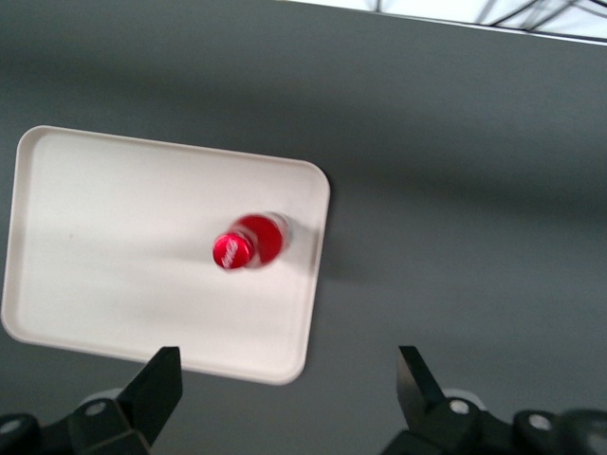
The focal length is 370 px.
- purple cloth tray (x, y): no purple cloth tray visible
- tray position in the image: (114, 237)
